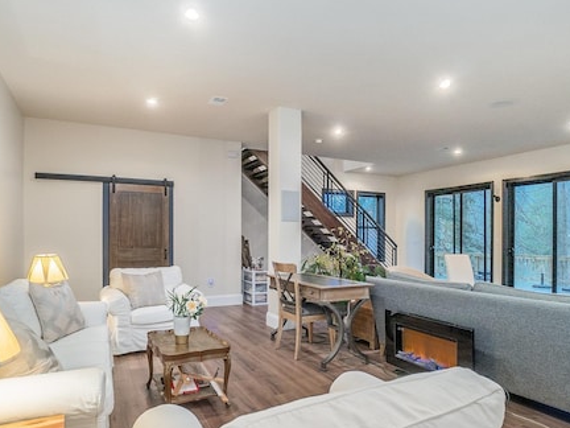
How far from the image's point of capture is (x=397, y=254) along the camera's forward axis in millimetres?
10047

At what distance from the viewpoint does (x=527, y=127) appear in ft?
18.9

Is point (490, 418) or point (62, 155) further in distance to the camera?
point (62, 155)

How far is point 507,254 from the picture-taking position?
24.8 feet

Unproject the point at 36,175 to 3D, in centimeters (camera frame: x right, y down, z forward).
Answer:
(-338, -52, 548)

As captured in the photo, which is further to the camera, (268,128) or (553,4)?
(268,128)

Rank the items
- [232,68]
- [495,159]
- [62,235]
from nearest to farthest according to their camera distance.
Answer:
[232,68], [62,235], [495,159]

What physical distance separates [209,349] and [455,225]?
7.54 meters

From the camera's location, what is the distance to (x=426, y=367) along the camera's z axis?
320cm

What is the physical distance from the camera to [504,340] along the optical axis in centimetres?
278

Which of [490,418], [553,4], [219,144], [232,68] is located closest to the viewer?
[490,418]

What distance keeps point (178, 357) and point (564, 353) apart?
2.50m

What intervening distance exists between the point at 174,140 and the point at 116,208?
1.39 metres

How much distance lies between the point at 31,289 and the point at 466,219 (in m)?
8.10

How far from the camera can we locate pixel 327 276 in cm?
439

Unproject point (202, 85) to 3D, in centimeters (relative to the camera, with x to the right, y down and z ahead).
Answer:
(-85, -133, 419)

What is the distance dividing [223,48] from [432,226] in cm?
743

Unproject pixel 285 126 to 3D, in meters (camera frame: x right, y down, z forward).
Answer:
(0.01, -1.10, 5.03)

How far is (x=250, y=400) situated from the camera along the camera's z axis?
9.50 ft

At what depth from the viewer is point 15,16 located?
2.95 metres

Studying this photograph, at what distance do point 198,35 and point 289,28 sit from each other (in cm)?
72

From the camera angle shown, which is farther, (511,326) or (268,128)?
(268,128)

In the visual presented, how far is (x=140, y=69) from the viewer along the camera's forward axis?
3.83 m
